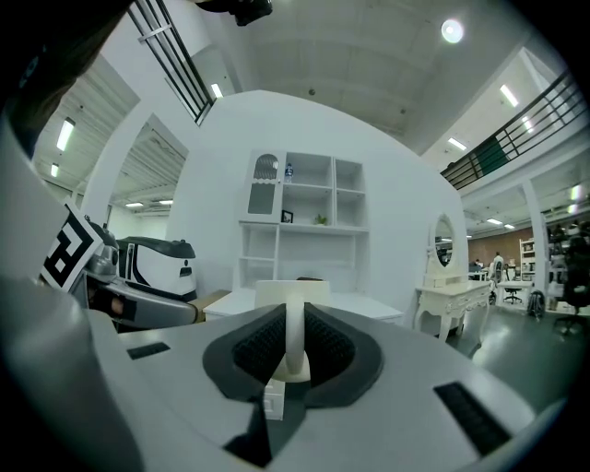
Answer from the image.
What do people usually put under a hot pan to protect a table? A trivet or heat-proof mat
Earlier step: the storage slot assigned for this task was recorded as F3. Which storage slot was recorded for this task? The recorded storage slot was F3.
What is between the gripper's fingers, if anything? A pale, upright bar-like piece is between the two dark fingers.
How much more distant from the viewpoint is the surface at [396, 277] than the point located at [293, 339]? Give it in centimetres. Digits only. 107
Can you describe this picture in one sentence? A wide-angle view from a robot gripper shows a large indoor space with a white desk and shelves against a white wall, a vanity table with a mirror to the right, and a railed upper level.
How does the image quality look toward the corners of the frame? Dark and distorted by the fisheye lens
